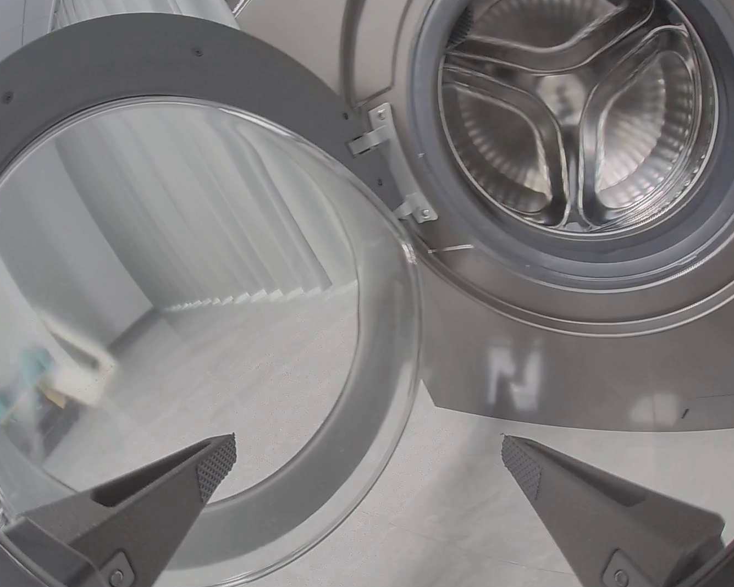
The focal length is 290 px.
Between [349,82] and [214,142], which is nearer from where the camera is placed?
[349,82]

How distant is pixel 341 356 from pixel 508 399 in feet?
1.791

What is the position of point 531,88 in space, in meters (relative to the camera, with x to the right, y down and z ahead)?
(0.268, -0.333, 0.364)

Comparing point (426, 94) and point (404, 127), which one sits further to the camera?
point (404, 127)

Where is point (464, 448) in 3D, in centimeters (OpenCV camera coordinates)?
(17.7, 28.2, 46.6)

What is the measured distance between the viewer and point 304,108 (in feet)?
0.675

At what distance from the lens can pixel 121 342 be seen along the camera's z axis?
2.519 m

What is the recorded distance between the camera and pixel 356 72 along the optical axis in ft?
0.786

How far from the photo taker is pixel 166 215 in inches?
62.64

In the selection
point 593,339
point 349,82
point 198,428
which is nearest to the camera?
point 349,82

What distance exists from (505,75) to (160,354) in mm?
2262

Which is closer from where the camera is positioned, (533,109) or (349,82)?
(349,82)

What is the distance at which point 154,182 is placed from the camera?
1428 millimetres

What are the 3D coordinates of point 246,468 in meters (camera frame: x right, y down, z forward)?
(-0.308, 0.449, 0.631)

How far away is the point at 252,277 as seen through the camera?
5.150 ft

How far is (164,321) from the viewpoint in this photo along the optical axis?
2381mm

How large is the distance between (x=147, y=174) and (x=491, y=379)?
203.8 centimetres

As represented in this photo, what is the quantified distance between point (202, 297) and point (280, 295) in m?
0.963

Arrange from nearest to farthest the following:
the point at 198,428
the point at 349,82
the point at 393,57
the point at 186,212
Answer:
the point at 393,57 → the point at 349,82 → the point at 198,428 → the point at 186,212

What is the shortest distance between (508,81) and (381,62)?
0.978 feet

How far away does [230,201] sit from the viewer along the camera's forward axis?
1252 millimetres

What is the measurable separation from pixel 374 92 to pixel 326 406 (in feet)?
2.264

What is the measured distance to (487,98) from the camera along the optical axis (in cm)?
41.2
